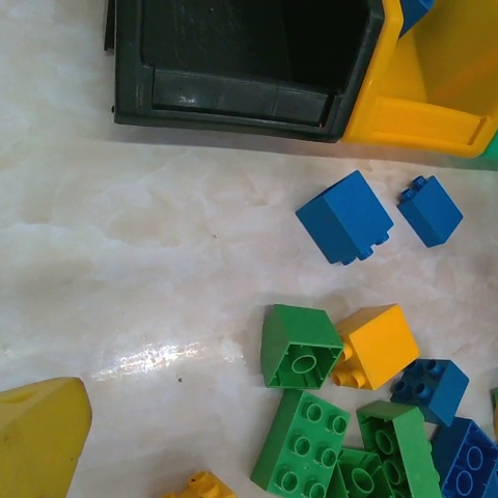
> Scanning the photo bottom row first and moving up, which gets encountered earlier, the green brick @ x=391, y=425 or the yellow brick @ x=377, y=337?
The green brick
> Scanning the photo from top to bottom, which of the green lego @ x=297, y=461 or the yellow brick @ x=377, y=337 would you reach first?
The yellow brick
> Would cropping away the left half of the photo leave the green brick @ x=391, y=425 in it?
Yes
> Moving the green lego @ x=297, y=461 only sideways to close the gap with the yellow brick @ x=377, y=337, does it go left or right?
Right
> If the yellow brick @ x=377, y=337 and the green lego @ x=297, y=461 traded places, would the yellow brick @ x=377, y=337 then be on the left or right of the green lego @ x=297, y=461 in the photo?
Left
